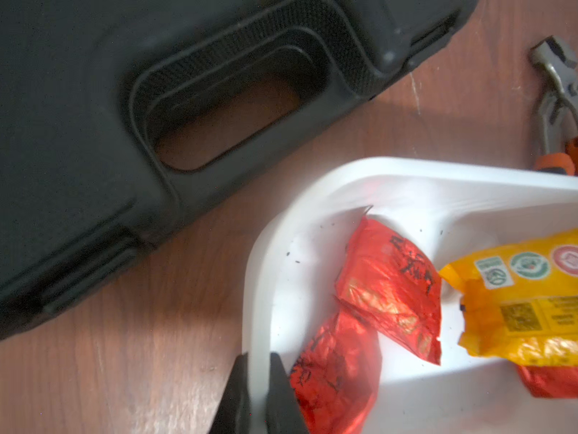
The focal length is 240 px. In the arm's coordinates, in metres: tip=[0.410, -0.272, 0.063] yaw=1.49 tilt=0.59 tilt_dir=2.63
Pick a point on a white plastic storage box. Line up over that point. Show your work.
White plastic storage box: at (474, 394)
Spot straight below the gripper: (237, 321)
Offset right in the picture: about 0.172 m
Offset up in the picture: about -0.060 m
Picture right, in the arm's axes = (cos(yaw), sin(yaw)) = (cos(1.49), sin(1.49)) = (0.081, 0.997)
Picture up, in the arm's axes = (-sin(yaw), cos(yaw)) = (-0.997, 0.081)
Move = offset right * picture right + offset up * picture up = 0.172 * (0.081, 0.997) + (-0.060) * (-0.997, 0.081) = (0.074, 0.167) m
New position = tip + move = (0.410, -0.272) + (0.074, 0.167) = (0.484, -0.105) m
Distance to move = sqrt(0.074^2 + 0.167^2) = 0.183 m
Lined up to begin with (within 0.02 m)? 0.183 >= 0.02, so no
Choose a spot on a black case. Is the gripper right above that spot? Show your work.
Black case: at (55, 86)
Spot straight below the gripper: (237, 321)
Offset right in the picture: about -0.063 m
Offset up in the picture: about 0.084 m
Picture right, in the arm's axes = (cos(yaw), sin(yaw)) = (cos(1.49), sin(1.49)) = (0.081, 0.997)
Picture up, in the arm's axes = (-sin(yaw), cos(yaw)) = (-0.997, 0.081)
Move = offset right * picture right + offset up * picture up = -0.063 * (0.081, 0.997) + 0.084 * (-0.997, 0.081) = (-0.089, -0.056) m
New position = tip + move = (0.410, -0.272) + (-0.089, -0.056) = (0.321, -0.328) m
Distance to move = sqrt((-0.089)^2 + (-0.056)^2) = 0.105 m
Lined up (within 0.02 m)? 0.105 >= 0.02, so no
